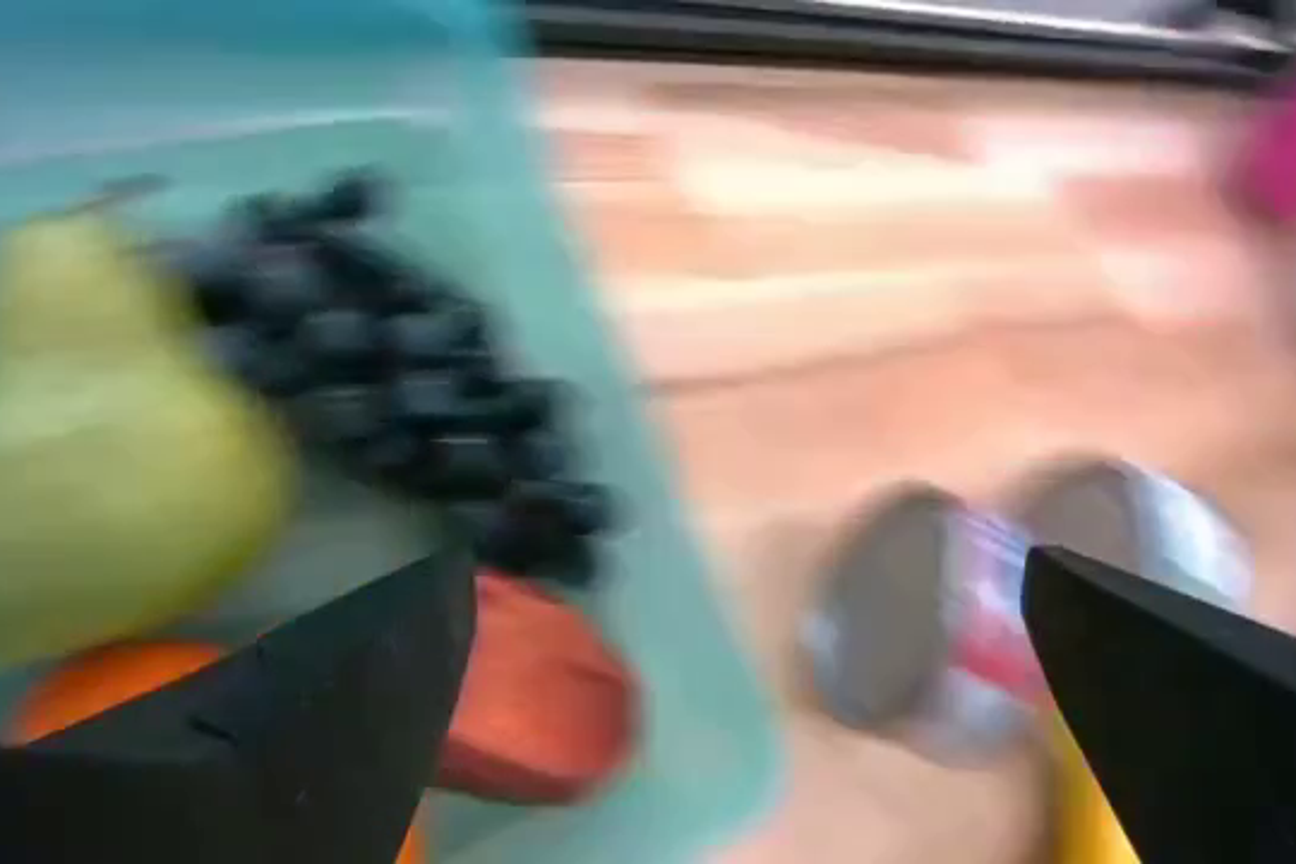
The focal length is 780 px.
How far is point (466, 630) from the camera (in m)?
0.104
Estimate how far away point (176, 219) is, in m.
0.242
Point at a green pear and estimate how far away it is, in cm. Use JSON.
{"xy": [68, 457], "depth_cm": 16.1}
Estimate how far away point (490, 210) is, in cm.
28.3
